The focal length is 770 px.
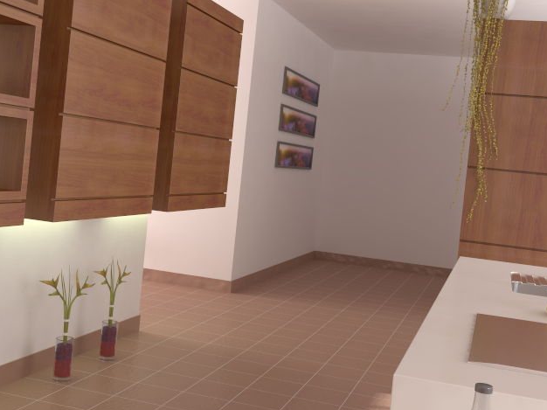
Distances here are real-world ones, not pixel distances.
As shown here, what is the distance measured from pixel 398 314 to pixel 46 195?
382 cm

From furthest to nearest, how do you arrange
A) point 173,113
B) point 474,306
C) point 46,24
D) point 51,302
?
1. point 173,113
2. point 51,302
3. point 46,24
4. point 474,306

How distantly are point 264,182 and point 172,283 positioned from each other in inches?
49.1

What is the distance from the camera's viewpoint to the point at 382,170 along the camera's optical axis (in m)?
9.04

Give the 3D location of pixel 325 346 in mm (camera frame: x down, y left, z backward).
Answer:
(886, -325, -4890)

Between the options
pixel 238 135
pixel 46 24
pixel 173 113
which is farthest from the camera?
pixel 238 135

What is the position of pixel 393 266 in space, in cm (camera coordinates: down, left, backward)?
(71, -139, -903)

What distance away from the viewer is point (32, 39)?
2.80m

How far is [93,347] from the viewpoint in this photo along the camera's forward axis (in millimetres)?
4259

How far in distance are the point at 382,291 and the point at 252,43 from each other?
2.65 metres

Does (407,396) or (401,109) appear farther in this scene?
(401,109)

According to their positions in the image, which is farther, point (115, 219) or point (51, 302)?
point (115, 219)

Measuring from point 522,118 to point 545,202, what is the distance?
46cm

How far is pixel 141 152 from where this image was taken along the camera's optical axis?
3.73 m

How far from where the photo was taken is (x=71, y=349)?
364 cm

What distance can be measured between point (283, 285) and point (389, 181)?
2516mm

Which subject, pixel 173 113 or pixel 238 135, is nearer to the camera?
pixel 173 113

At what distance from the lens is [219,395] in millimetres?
3688

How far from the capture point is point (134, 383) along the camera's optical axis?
3.74 meters

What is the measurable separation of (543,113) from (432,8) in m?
2.52

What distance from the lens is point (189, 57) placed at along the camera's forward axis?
4.15 metres

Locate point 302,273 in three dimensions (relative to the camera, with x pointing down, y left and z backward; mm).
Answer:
(700, -300, -8003)

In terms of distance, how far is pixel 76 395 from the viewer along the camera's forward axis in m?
3.47
